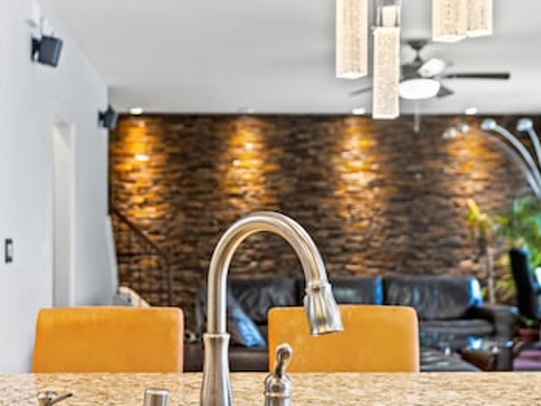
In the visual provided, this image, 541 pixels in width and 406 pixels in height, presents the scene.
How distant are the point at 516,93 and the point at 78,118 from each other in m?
4.54

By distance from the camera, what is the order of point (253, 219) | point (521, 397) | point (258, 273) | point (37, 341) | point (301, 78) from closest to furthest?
point (253, 219)
point (521, 397)
point (37, 341)
point (301, 78)
point (258, 273)

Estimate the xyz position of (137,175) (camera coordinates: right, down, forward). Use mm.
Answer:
(-1510, -307, 9765)

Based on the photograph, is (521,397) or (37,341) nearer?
(521,397)

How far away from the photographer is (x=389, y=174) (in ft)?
33.0

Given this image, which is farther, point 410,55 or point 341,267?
point 341,267

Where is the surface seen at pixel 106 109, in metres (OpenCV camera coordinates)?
(-1.56, -0.89, 8.22)

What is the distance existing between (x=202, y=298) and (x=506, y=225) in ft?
16.9

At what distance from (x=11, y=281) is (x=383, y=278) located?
5093mm

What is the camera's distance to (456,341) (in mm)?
7617

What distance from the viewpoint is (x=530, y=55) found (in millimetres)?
6997

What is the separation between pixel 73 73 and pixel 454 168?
5255 millimetres

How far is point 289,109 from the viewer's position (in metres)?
9.70

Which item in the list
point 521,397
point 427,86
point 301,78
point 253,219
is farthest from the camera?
point 301,78

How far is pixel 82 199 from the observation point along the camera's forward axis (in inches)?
271

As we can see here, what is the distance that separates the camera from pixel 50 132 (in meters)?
5.37

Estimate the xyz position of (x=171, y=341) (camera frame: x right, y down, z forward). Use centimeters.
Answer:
(-25, 35, 216)

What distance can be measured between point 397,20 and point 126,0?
11.4 feet

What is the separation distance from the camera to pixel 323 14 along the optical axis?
5.68 metres

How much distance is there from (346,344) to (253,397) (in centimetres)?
61

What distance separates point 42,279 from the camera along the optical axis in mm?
5160

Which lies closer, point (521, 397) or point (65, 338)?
point (521, 397)

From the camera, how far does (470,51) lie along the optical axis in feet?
22.5
